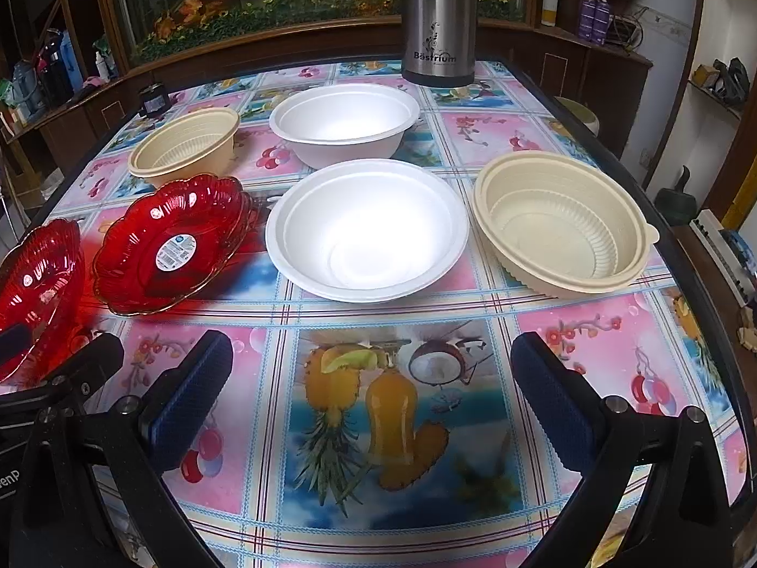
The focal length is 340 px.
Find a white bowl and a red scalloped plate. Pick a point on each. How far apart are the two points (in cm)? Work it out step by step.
White bowl: at (366, 231), depth: about 27.1 cm
Red scalloped plate: at (176, 238), depth: about 27.6 cm
Offset in the image plane: about 17.9 cm
Depth offset = 27.6 - 27.1 = 0.5 cm
Distance = sqrt(offset in the image plane^2 + depth offset^2) = sqrt(17.9^2 + 0.5^2) = 17.9 cm
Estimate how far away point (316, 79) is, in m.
0.541
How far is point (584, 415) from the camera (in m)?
0.060
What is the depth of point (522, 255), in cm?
18.3
